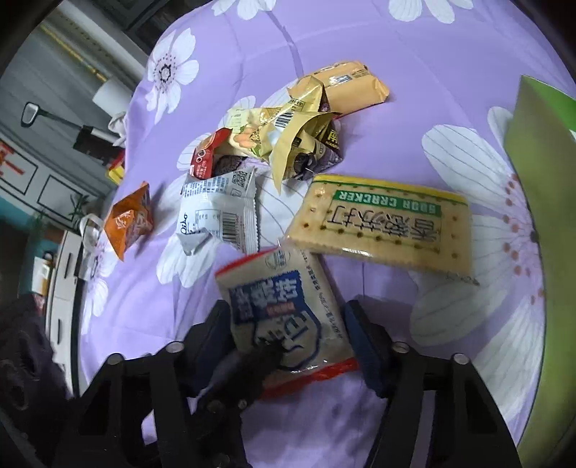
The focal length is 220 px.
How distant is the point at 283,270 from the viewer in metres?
0.127

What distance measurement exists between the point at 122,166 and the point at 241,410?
98.3 centimetres

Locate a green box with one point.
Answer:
[540,173]

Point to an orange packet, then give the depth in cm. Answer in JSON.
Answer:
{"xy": [129, 220], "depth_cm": 19.3}

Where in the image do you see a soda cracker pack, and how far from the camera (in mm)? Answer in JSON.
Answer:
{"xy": [385, 223], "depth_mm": 108}

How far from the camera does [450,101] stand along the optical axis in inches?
5.09

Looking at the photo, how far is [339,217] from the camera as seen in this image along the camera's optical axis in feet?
0.397

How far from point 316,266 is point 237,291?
51 mm

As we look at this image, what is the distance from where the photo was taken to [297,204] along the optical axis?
0.530ft

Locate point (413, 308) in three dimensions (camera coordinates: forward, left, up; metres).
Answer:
(0.103, -0.069, -0.033)

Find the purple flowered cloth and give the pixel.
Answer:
(360,47)

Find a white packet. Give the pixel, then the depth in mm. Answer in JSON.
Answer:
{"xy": [219, 216], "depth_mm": 152}

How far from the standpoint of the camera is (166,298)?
0.187 meters

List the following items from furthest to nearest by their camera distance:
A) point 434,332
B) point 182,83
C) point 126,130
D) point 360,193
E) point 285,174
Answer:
point 126,130 > point 182,83 > point 285,174 > point 360,193 > point 434,332

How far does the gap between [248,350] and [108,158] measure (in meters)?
1.394

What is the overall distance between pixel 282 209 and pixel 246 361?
110mm

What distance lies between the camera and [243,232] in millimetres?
165

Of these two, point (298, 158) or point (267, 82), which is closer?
point (298, 158)

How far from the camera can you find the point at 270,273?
129 mm

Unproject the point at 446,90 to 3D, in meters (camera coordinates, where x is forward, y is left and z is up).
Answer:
(0.134, -0.158, 0.154)

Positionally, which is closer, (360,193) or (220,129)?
(360,193)

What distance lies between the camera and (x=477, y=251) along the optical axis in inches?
3.71
